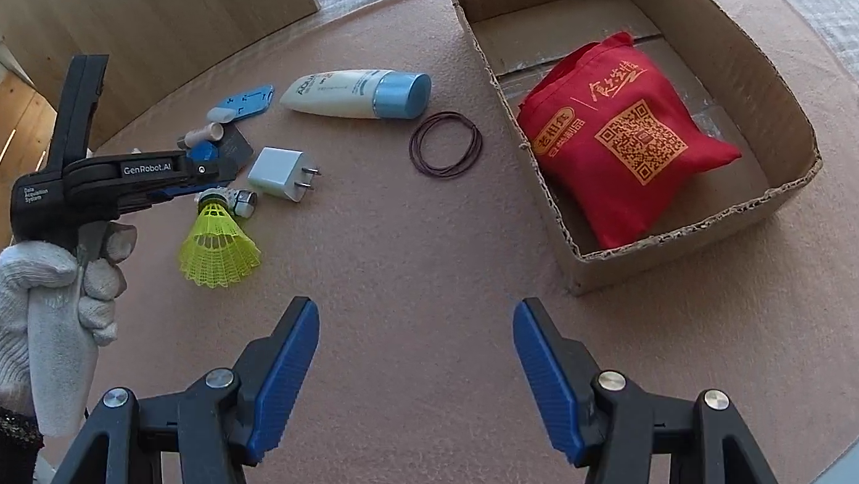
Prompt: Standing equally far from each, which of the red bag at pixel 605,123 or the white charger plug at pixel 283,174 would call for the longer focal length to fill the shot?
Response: the white charger plug

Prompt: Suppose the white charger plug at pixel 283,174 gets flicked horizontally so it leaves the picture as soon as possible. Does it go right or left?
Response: left

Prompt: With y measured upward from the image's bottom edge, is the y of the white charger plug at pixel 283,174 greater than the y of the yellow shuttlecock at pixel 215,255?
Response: yes

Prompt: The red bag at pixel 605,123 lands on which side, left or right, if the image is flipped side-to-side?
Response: left

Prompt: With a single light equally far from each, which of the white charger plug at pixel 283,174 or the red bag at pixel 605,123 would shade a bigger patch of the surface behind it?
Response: the red bag

